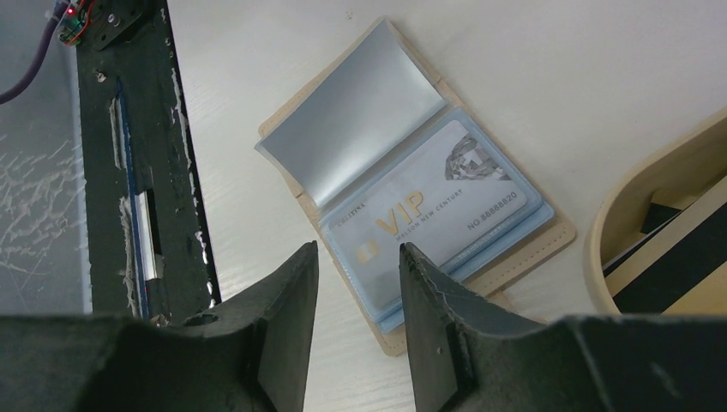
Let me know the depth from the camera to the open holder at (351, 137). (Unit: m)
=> 0.203
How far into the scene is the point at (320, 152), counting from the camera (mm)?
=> 208
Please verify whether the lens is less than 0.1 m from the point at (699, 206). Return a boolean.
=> False
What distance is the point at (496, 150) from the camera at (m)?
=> 0.169
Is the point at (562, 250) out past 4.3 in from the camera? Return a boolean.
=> True
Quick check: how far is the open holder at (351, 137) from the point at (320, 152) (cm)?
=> 2.0
